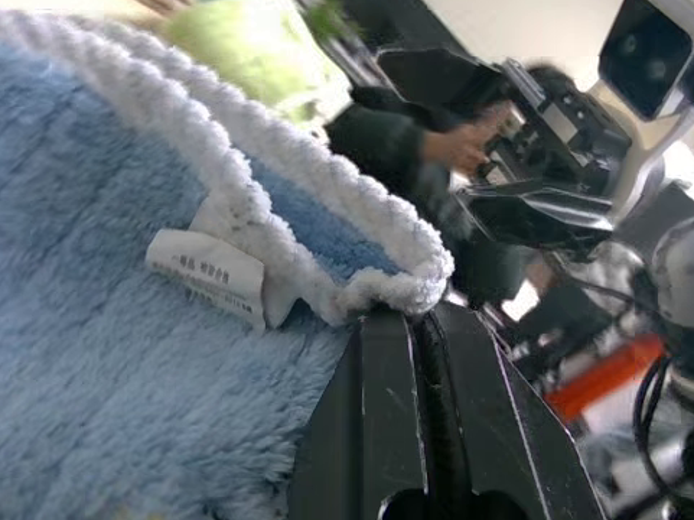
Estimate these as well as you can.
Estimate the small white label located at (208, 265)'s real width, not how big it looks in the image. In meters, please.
0.011
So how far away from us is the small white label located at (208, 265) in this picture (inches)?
3.9
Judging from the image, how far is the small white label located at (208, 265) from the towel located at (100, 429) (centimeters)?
3.2
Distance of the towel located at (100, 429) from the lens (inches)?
3.6
